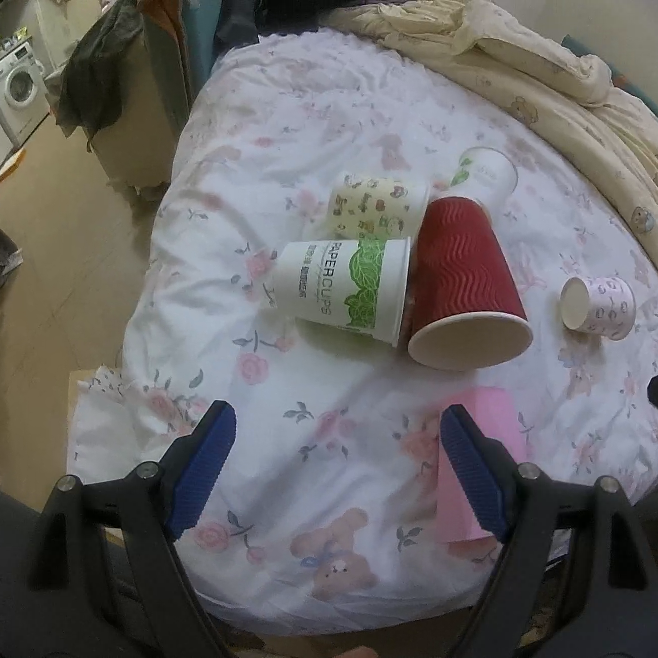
> Splitting the image down the middle, would the right piece hold less or more of the red cup located at (468, 318) than the left piece?
more
> For a vector drawn from the cream printed cup located at (344, 284) to the red cup located at (468, 318) in image coordinates, does its horizontal component point left or right?
right
